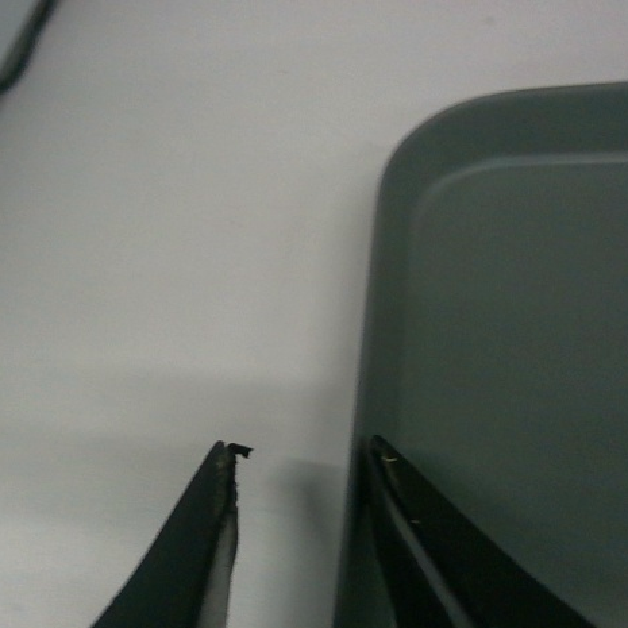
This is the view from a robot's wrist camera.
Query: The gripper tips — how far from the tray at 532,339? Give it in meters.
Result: 0.059 meters
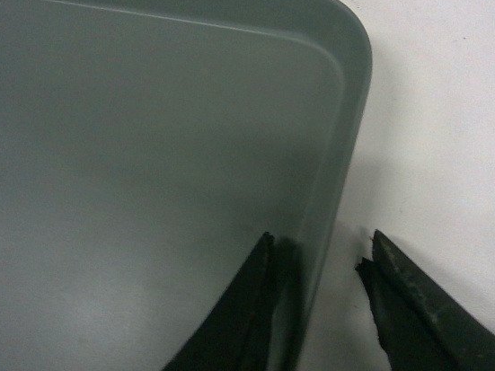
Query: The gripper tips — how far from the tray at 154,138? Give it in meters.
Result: 0.066 meters
